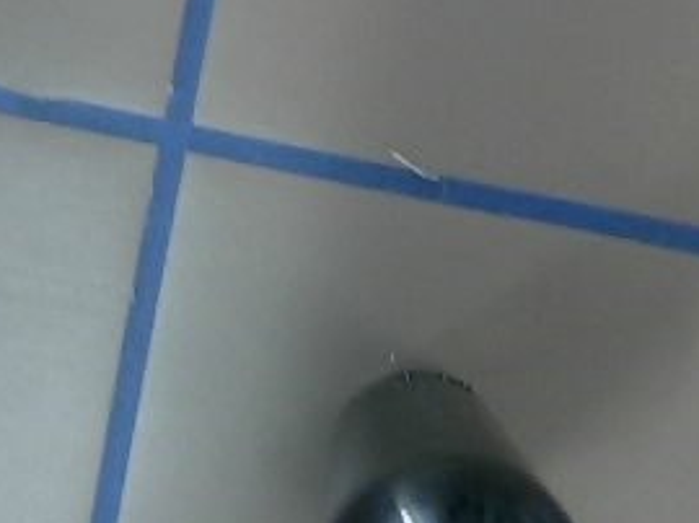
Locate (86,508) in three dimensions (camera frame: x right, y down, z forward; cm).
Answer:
(-9.7, 9.2, 44.5)

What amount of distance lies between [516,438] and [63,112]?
20.3cm

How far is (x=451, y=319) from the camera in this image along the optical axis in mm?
438

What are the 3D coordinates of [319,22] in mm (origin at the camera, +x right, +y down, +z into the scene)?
(-11, -85, 427)

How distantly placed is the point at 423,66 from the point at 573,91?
0.055 metres

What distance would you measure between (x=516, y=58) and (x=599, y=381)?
12.2 centimetres

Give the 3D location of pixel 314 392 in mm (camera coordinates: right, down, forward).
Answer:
(-13, 48, 440)

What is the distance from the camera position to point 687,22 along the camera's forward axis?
0.428 m

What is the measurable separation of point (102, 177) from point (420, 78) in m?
0.120

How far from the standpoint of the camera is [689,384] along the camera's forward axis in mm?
441

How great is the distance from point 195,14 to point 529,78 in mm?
121

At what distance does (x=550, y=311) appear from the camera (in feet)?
1.437

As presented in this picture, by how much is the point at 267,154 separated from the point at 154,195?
0.044 m

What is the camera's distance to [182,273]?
0.436m

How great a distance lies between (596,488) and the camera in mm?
445

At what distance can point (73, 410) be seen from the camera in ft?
1.447

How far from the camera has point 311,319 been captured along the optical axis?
43.8cm

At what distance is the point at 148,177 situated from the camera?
17.03 inches
